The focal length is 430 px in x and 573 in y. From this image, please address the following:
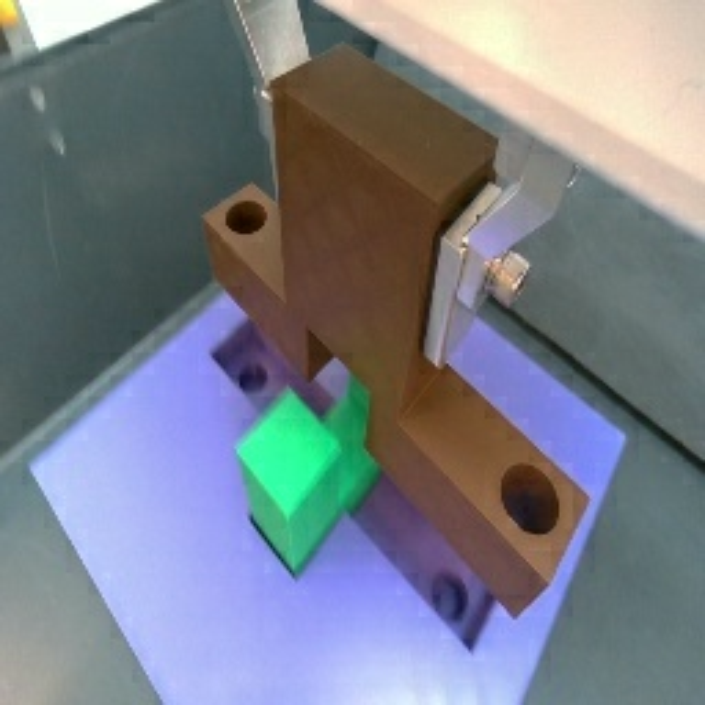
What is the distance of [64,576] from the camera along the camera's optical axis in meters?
0.243

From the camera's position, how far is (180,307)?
34.4 cm

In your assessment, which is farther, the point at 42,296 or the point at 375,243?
the point at 42,296

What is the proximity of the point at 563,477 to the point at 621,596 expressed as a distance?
166mm

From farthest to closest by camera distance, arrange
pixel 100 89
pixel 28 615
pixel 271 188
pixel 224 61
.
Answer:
pixel 271 188 → pixel 224 61 → pixel 100 89 → pixel 28 615

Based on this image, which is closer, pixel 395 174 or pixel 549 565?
pixel 395 174

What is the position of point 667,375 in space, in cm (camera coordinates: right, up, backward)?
(22.6, -1.3, -29.8)

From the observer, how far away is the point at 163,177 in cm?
30.3

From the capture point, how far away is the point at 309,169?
124 mm

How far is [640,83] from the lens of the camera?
6.1 cm

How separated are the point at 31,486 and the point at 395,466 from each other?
242mm

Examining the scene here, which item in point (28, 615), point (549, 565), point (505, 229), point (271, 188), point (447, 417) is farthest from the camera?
point (271, 188)

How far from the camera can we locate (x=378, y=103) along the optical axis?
4.67 inches

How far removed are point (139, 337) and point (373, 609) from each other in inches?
9.24

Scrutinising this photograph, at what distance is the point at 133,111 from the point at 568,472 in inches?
12.16

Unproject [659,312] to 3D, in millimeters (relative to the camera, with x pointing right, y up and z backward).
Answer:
(221, 21, -299)

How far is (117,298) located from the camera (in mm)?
304

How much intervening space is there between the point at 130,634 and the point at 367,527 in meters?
0.117

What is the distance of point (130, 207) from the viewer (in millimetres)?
293

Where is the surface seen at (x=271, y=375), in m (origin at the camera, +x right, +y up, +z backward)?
(-0.047, -0.011, -0.277)

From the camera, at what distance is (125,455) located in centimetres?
22.3

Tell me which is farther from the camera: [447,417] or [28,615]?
[28,615]

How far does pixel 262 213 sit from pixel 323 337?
0.230ft
